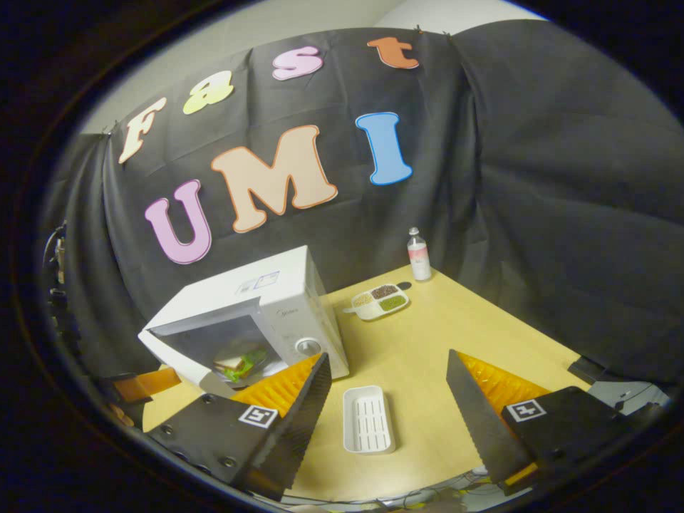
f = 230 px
Depth to the white tray at <368, 420>, please. 11.3 in
Say the depth of the point at <242, 141>. 25.0 in
Please report the distance between the lens and the point at <559, 158>. 15.7 in
Now determine: the point at <288, 392> or the point at <234, 202>, which is farther from the camera? The point at <234, 202>
distance from camera to the point at <350, 121>? 26.1 in
In this photo, does the point at <447, 350> lie less than 30 in from the point the shot was taken from? Write 1 for yes and 0 for no. 1
